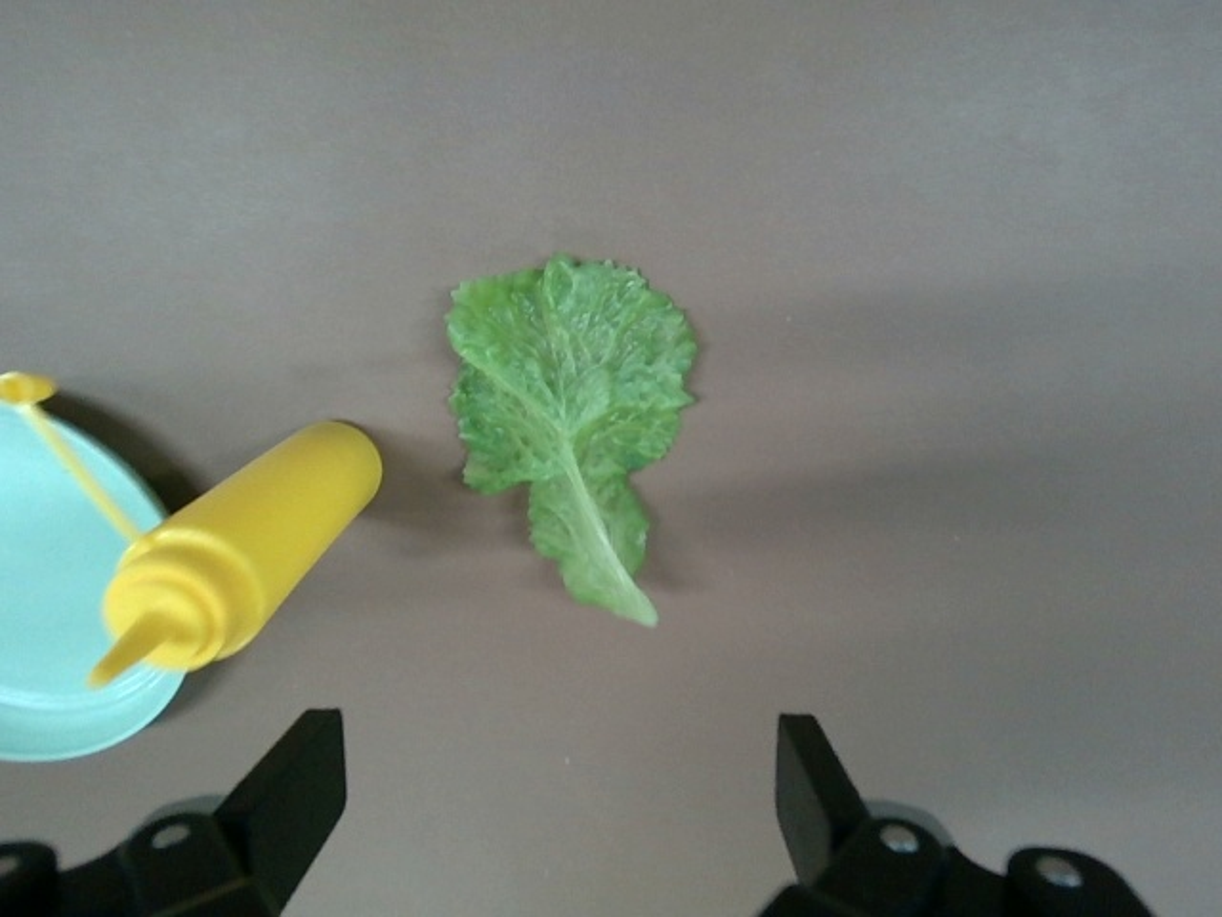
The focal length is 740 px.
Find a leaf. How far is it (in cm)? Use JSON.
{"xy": [569, 396], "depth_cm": 33.6}
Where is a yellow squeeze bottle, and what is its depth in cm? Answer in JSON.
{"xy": [201, 581], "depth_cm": 22.2}
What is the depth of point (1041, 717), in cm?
41.0
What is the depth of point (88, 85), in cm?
31.5
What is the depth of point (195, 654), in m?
0.226
